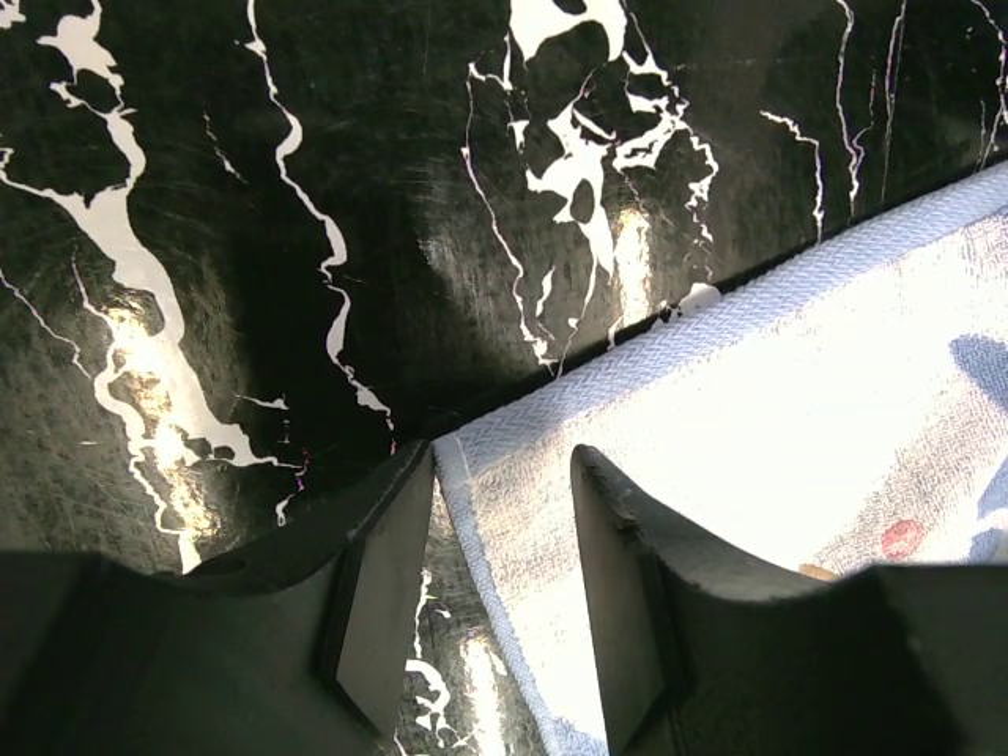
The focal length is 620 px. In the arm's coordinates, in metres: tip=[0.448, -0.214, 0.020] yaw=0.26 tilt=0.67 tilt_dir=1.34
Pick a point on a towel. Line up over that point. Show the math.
Towel: at (816, 416)
Going straight down, the gripper lands at: (487, 450)
Offset right in the picture ≈ 0.107 m
Offset up in the picture ≈ -0.003 m
Picture right, in the arm's axes = (cos(yaw), sin(yaw)) = (cos(0.26), sin(0.26)) = (0.966, 0.257)
Picture up, in the arm's axes = (-sin(yaw), cos(yaw)) = (-0.257, 0.966)
Move = offset right × picture right + offset up × picture up = 0.107 × (0.966, 0.257) + (-0.003) × (-0.257, 0.966) = (0.104, 0.025) m
Target = tip + move = (0.448, -0.214) + (0.104, 0.025) = (0.552, -0.189) m
Distance to move = √(0.104² + 0.025²) = 0.107 m
Lined up already (within 0.02 m)? 0.107 ≥ 0.02, so no
